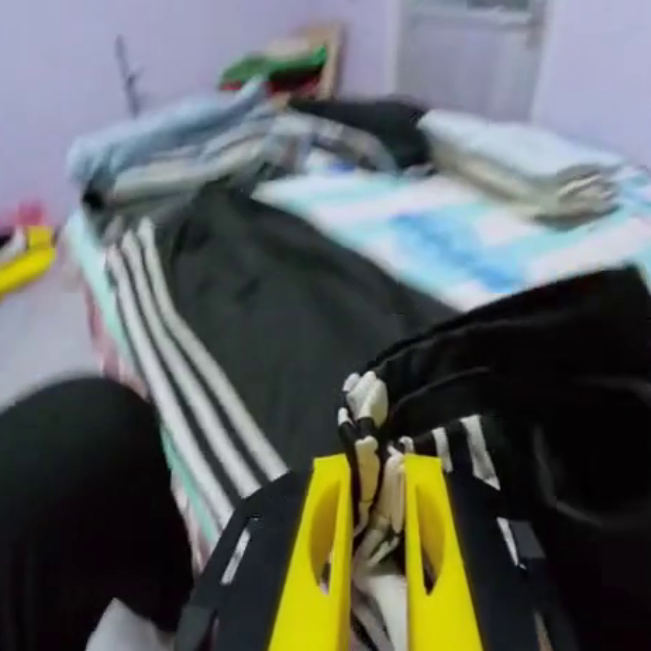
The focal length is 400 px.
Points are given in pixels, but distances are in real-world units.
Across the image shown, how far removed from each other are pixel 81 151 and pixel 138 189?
125 mm

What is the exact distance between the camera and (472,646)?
49 mm

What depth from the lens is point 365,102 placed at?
0.837m

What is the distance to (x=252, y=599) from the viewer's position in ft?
0.209

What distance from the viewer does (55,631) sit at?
0.193m

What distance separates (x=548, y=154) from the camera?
592 millimetres

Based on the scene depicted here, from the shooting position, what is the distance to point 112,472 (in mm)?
274

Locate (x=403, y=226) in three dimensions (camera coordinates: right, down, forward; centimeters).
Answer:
(10.6, -14.4, 56.9)

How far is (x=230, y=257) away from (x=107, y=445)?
0.220 m

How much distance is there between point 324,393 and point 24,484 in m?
0.227

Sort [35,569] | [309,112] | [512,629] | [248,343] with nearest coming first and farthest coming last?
[512,629], [35,569], [248,343], [309,112]

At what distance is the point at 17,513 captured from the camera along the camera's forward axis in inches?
8.05

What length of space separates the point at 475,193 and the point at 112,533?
72.0 cm

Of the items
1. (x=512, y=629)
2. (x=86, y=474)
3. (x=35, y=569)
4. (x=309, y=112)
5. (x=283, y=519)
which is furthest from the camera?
(x=309, y=112)

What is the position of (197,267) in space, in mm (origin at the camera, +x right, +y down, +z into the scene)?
(-128, -63, 406)

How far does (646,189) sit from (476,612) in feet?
4.523

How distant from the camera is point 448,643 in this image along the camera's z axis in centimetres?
5.0

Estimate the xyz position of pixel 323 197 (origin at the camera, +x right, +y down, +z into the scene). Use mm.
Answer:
(-6, -204, 643)

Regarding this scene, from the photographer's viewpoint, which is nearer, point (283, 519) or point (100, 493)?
point (283, 519)

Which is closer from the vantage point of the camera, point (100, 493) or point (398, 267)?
point (100, 493)

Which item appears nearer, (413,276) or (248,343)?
(248,343)

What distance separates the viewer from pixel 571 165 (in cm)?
55.9

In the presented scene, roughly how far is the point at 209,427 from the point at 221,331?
0.096 metres
